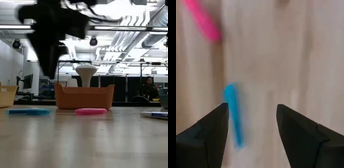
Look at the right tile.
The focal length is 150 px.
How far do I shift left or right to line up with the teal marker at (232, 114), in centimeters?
Should be 2 centimeters left.
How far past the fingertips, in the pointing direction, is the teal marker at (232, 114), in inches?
That'd be 3 inches.
